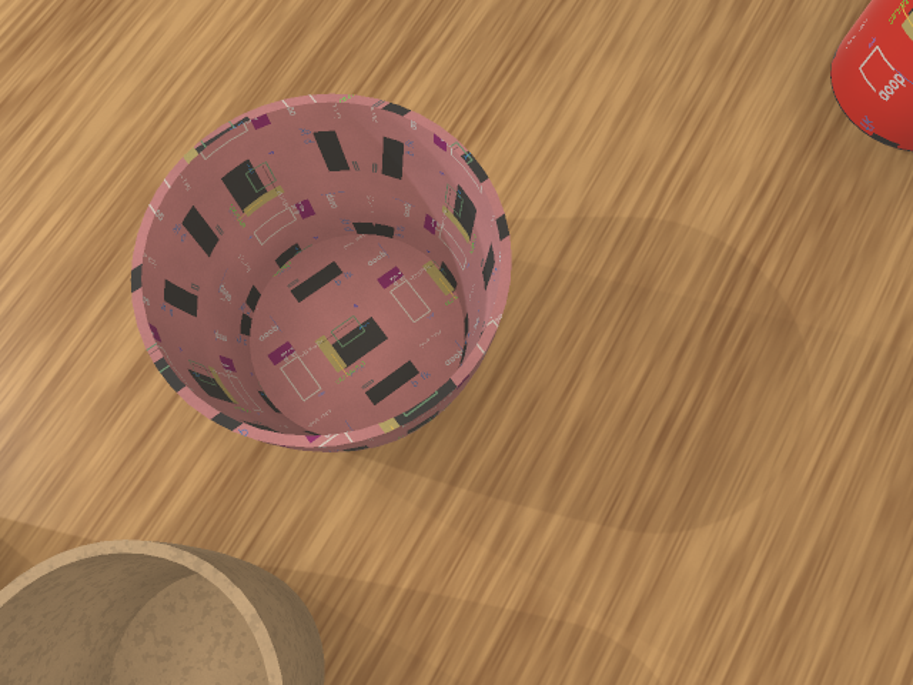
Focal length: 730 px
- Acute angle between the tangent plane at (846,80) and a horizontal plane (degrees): 90
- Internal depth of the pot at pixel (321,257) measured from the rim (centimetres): 8.1
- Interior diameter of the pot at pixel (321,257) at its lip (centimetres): 11.7
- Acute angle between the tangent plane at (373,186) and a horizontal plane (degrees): 80
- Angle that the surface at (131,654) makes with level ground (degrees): 0
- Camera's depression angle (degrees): 73
